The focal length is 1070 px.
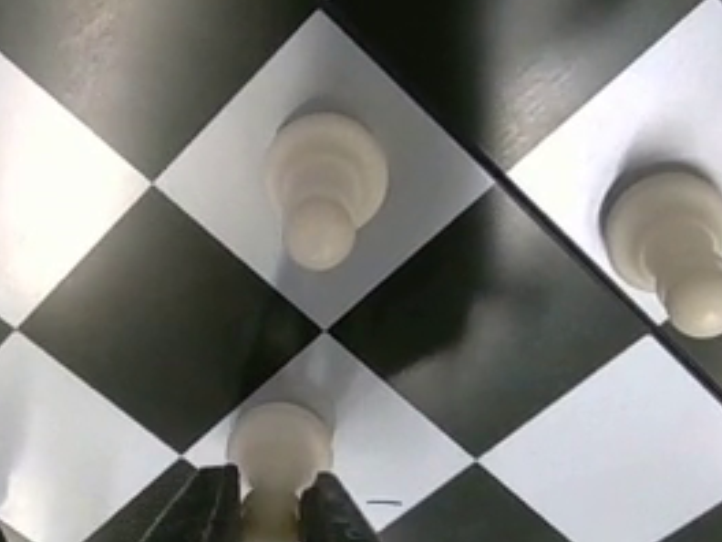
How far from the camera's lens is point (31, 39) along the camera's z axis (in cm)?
13.1

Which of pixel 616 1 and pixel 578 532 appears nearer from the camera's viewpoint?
pixel 616 1

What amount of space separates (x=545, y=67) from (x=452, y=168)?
17 mm

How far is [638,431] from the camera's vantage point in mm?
157

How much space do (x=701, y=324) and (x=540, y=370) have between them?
0.03m

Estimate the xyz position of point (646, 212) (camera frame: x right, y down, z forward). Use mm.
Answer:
(35, -7, 135)

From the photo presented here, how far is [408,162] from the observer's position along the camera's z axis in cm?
13.8

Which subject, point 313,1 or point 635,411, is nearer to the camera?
point 313,1

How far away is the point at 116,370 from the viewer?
0.503ft

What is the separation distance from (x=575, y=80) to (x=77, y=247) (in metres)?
0.07

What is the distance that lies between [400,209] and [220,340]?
0.03m

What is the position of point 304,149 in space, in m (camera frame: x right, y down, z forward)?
(-0.007, -0.015, 0.130)

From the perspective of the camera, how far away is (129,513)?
0.17m

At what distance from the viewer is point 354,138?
0.434 feet

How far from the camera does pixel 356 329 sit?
0.491ft

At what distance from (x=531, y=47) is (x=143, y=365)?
0.226ft

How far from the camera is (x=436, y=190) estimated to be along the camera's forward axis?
0.14 meters

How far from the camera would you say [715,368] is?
152mm

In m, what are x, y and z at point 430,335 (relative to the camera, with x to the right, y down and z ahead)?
(0.009, 0.009, 0.150)

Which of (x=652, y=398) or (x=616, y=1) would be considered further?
(x=652, y=398)
